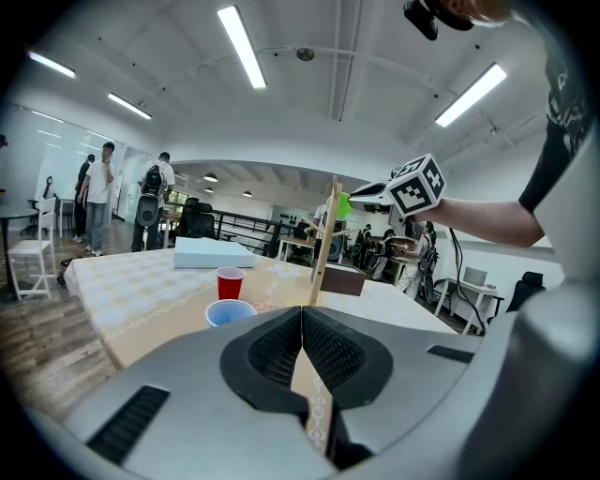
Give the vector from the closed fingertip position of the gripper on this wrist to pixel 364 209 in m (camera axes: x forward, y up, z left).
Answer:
(0.196, 0.119, -0.140)

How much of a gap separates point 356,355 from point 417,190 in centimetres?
23.7

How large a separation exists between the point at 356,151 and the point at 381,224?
2998 millimetres

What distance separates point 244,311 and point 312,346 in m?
0.16

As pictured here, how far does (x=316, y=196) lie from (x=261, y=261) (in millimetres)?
4478

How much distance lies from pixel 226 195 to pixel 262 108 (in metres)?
3.26

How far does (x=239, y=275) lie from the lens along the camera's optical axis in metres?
0.35

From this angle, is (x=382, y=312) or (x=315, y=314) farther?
(x=382, y=312)

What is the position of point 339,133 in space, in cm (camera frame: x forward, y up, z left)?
(267.5, 232.5, -89.0)

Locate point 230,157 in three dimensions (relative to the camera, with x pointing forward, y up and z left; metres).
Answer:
(2.907, 1.901, 1.646)

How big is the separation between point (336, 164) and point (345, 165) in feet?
0.66

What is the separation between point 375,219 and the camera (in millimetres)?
4768

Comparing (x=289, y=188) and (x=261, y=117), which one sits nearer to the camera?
(x=261, y=117)

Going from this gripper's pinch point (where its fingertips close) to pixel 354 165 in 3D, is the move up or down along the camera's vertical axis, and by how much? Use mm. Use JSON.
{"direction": "up", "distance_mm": 1602}

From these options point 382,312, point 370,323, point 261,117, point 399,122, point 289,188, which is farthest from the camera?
point 289,188

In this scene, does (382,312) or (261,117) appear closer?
(382,312)

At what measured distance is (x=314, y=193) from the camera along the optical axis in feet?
15.92

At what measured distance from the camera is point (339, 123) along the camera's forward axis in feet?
8.68

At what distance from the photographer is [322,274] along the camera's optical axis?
1.109ft

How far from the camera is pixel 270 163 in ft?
9.47

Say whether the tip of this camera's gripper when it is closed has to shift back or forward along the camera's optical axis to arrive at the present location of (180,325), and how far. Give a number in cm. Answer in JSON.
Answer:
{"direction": "forward", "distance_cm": 8.2}

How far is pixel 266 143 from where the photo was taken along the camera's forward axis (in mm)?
2816

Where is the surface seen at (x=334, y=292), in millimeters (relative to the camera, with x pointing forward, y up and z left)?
(536, -215, -137)

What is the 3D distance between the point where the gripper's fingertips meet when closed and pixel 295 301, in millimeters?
332

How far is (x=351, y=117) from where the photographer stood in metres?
2.57

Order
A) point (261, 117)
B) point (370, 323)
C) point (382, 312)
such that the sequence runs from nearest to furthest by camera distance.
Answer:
point (370, 323) < point (382, 312) < point (261, 117)

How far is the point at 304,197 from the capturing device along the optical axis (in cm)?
489.4
